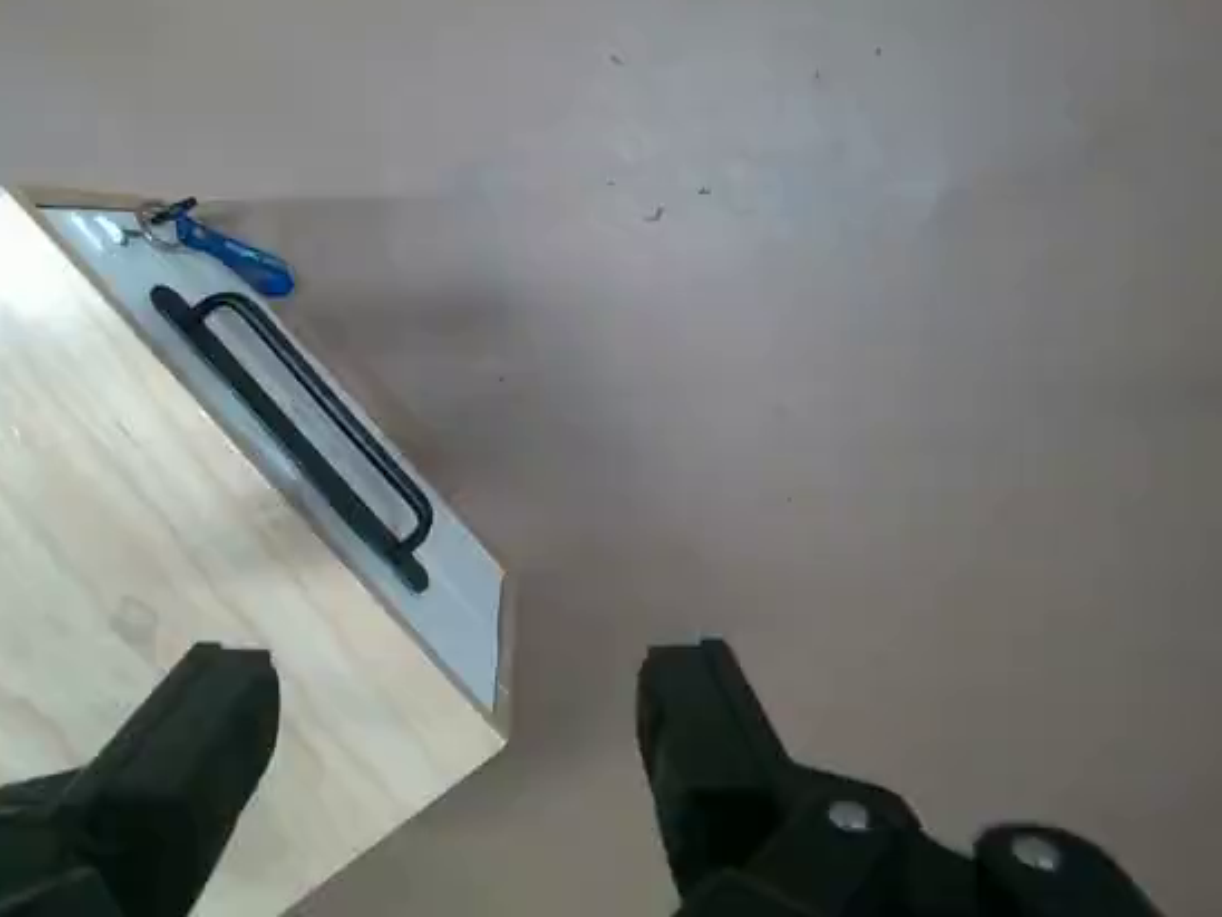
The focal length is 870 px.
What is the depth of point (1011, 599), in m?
0.615
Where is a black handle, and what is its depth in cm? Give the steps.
Pixel: (398, 549)
Endpoints: (282, 444), (337, 396)
Apparent span = sqrt((337 - 282)^2 + (444 - 396)^2) = 73 px
Actual span: about 3.7 cm
Depth = focal length * actual span / apparent span = 870 * 3.7 / 73 = 44.1 cm
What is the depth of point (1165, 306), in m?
0.576
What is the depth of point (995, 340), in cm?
58.4
